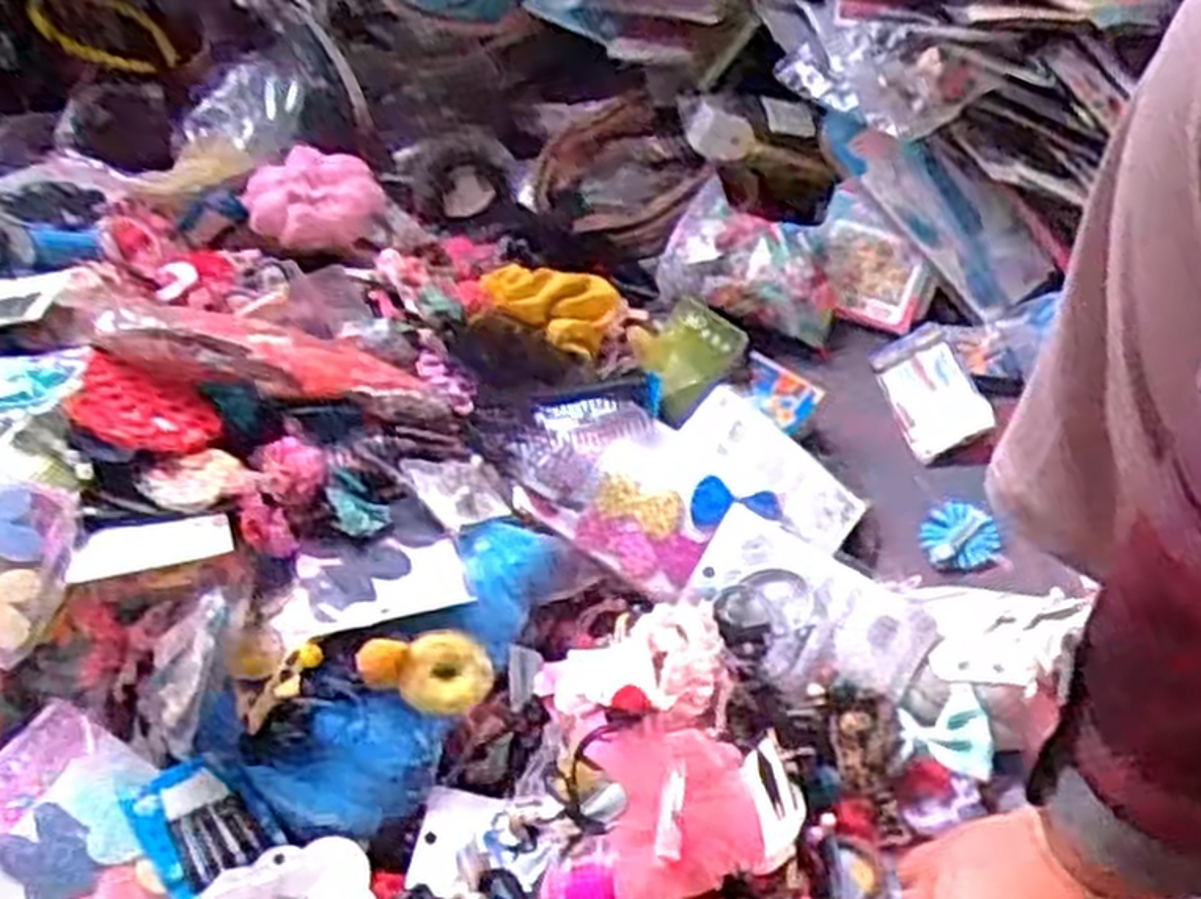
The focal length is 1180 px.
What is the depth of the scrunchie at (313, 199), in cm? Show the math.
Opposite edges: (240, 198), (387, 198)
Physical size ≈ 11.1 cm
Apparent size = 387 - 240 = 147 px
Distance from the camera = focal length · physical size / apparent size = 1180 · 11.1 / 147 = 89.1 cm
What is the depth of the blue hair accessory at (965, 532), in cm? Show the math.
Opposite edges: (918, 536), (1001, 536)
Physical size ≈ 5.4 cm
Apparent size = 1001 - 918 = 83 px
Distance from the camera = focal length · physical size / apparent size = 1180 · 5.4 / 83 = 76.8 cm
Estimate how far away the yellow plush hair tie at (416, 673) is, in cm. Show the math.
Opposite edges: (363, 682), (494, 667)
Physical size ≈ 7.1 cm
Apparent size = √((494 - 363)² + (682 - 667)²) = 132 px
Distance from the camera = focal length · physical size / apparent size = 1180 · 7.1 / 132 = 63.5 cm
